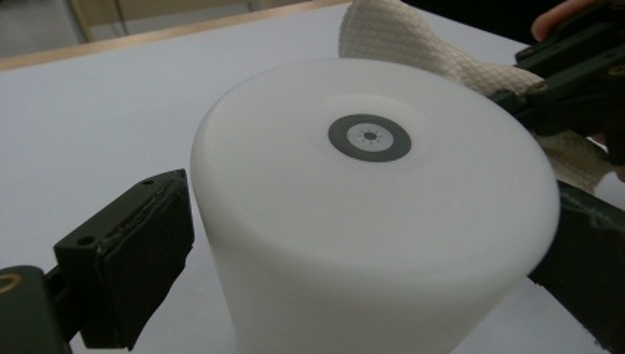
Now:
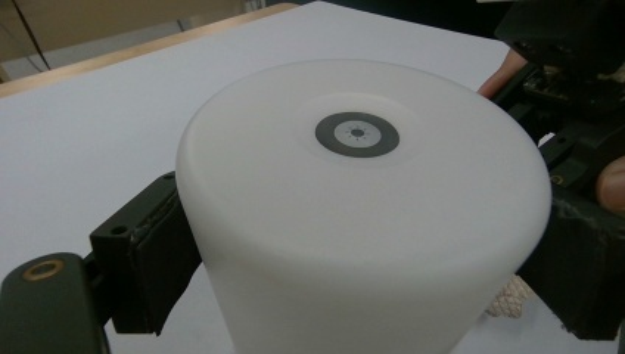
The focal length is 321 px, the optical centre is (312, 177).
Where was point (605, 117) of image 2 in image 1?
out of view
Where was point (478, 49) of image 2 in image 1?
hidden
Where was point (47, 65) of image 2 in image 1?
[126, 32]
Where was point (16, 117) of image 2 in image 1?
[83, 76]
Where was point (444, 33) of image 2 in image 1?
[509, 42]
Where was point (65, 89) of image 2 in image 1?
[127, 56]
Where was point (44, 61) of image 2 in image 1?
[124, 28]
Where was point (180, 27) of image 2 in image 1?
[249, 8]
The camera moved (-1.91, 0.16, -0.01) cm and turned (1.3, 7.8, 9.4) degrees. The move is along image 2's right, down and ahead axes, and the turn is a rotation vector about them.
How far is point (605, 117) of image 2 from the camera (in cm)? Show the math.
Match in image 1: out of view, so can't triangulate
Estimated depth ≈ 12.5 cm
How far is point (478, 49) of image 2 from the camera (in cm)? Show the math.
Match in image 1: hidden, so can't triangulate
Estimated depth ≈ 42.7 cm
